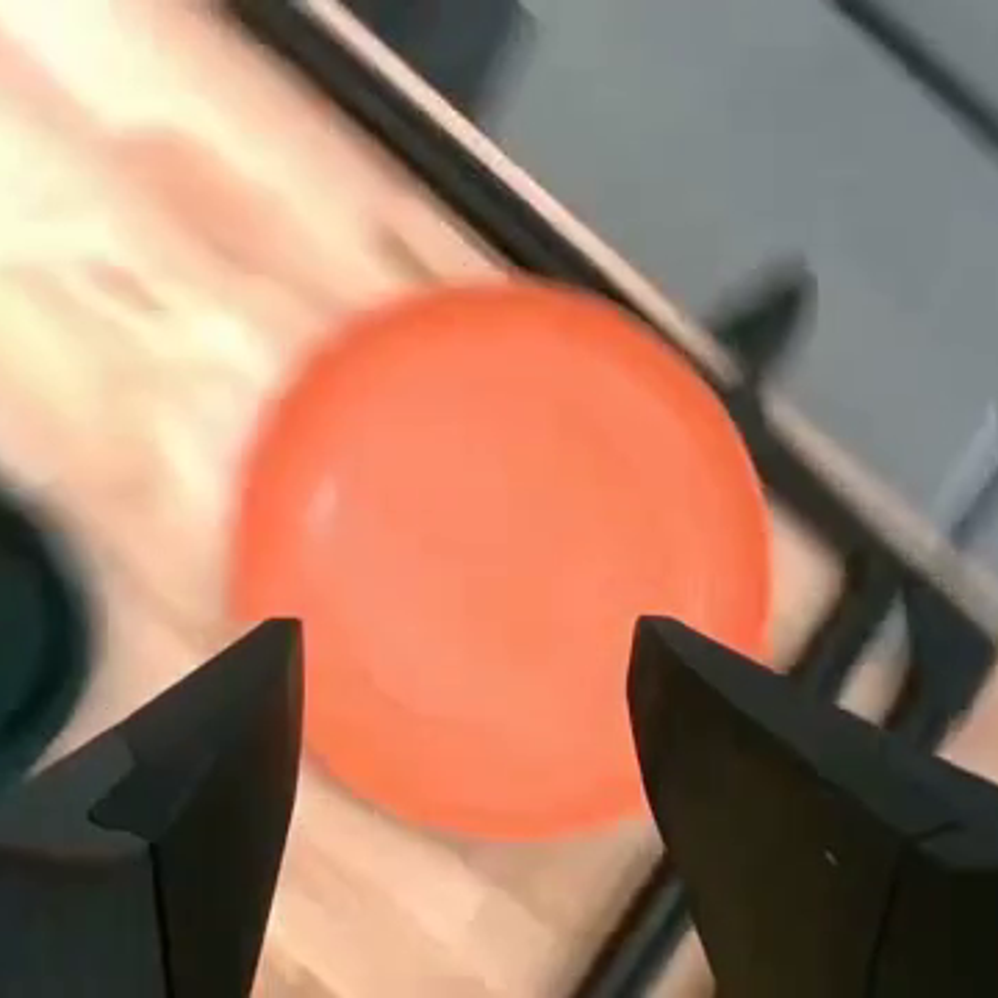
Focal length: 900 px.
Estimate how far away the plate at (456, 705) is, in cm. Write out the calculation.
True size ≈ 26.2 cm
Edge pixels: (503, 286), (503, 841)
Size in the image = 841 - 286 = 555 px
Distance = focal length * true size / size in the image = 900 * 26.2 / 555 = 42.5 cm
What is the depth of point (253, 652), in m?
0.093
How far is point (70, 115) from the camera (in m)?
0.446
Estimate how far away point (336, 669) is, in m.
0.406
